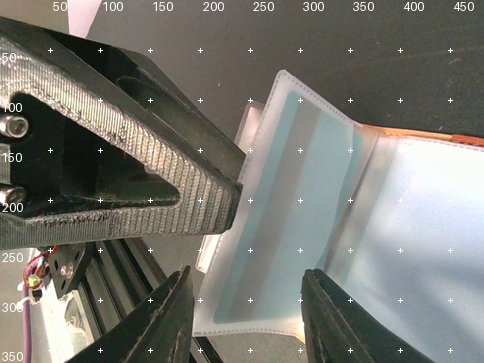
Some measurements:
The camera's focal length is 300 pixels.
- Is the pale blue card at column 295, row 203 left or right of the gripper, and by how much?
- 0.7 in right.
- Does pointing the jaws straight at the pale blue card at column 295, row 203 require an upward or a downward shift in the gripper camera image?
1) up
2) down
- 1
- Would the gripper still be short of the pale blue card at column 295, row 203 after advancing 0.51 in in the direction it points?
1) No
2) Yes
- 2
